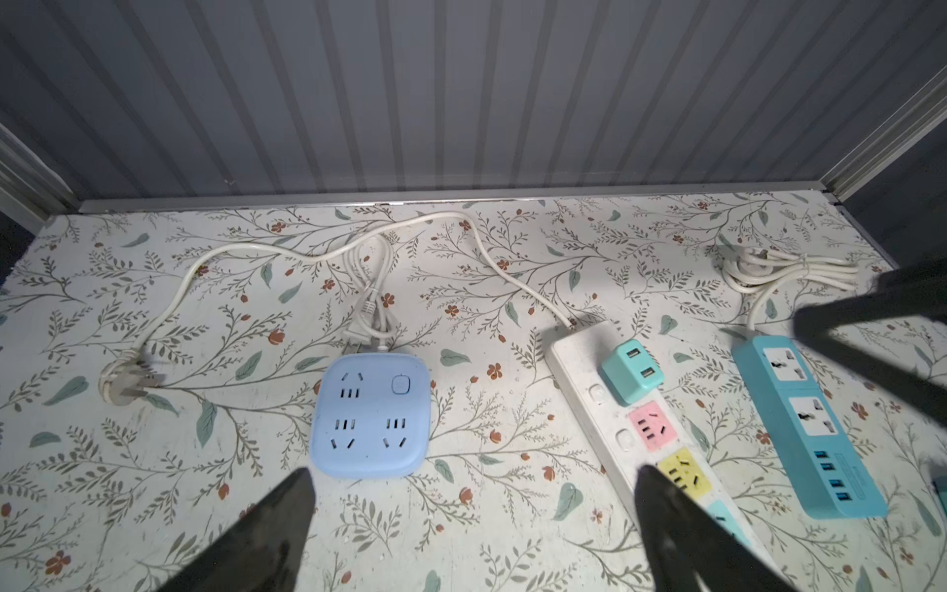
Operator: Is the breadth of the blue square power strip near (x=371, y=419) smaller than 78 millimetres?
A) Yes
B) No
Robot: B)
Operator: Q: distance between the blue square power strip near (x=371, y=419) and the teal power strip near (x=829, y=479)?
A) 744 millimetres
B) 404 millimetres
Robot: B)
